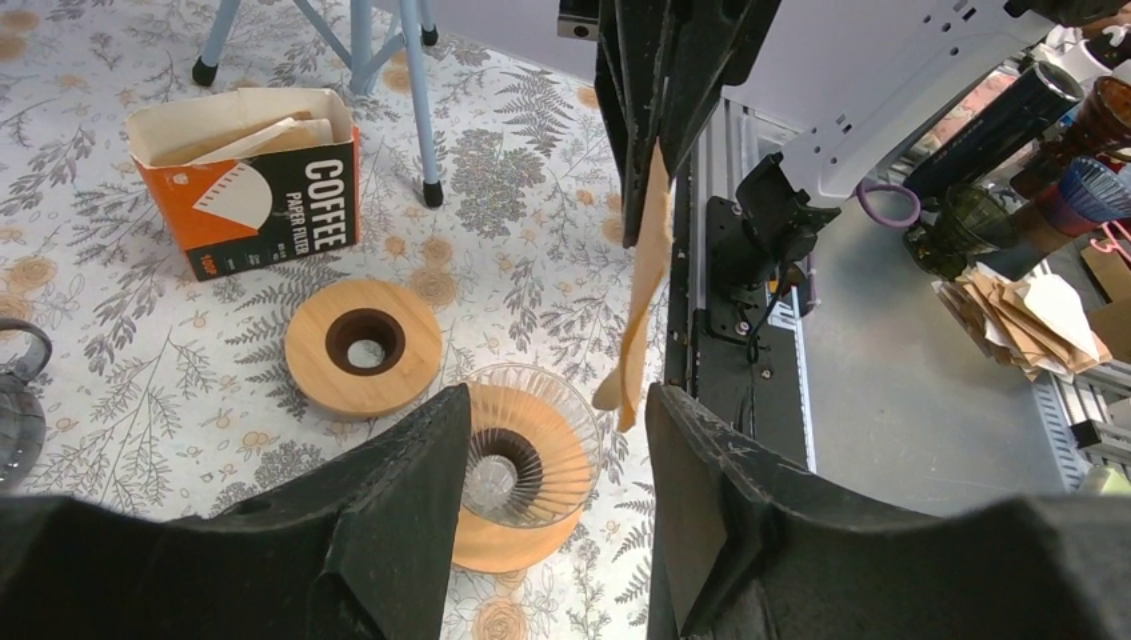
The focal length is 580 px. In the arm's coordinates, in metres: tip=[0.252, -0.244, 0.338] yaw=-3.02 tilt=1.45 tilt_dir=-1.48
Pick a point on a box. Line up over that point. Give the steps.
Box: pixel (260, 210)
Going straight down, the gripper lands at: (443, 586)
Offset right in the image ≈ -0.176 m
Offset up in the image ≈ 0.243 m
Image right, in the arm's axes = (cos(yaw), sin(yaw)) = (cos(-3.02), sin(-3.02)) = (-0.993, -0.121)
Image up, in the arm's axes = (-sin(yaw), cos(yaw)) = (0.121, -0.993)
Move = offset right · image right + offset up · image up = -0.176 · (-0.993, -0.121) + 0.243 · (0.121, -0.993) = (0.204, -0.220) m
Goal = tip + move = (0.252, -0.244) + (0.204, -0.220) = (0.456, -0.464) m
Distance to move = √(0.204² + (-0.220)²) = 0.300 m
Lined up before the move (within 0.02 m)? 0.300 ≥ 0.02, so no
